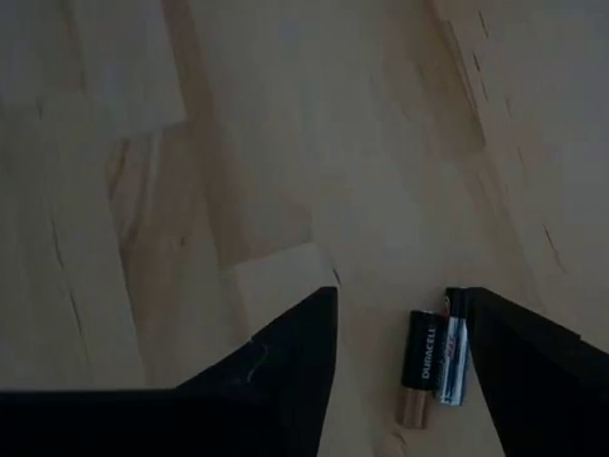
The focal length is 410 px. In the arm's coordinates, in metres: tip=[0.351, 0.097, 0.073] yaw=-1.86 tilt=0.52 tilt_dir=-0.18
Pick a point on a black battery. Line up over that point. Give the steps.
Black battery: pixel (418, 366)
Where the gripper would land: (396, 300)
Gap right in the picture ≈ 0.008 m
Gap up in the picture ≈ -0.027 m
Picture right, in the arm's axes = (cos(yaw), sin(yaw)) = (cos(-1.86), sin(-1.86)) = (-0.285, -0.958)
Picture up, in the arm's axes = (-sin(yaw), cos(yaw)) = (0.958, -0.285)
Move = gap right × picture right + gap up × picture up = 0.008 × (-0.285, -0.958) + (-0.027) × (0.958, -0.285) = (-0.028, 0.000) m
New position = tip + move = (0.351, 0.097) + (-0.028, 0.000) = (0.323, 0.097) m
Length of the move = √((-0.028)² + 0.000²) = 0.028 m
Lined up to begin with (within 0.02 m)? 0.028 ≥ 0.02, so no
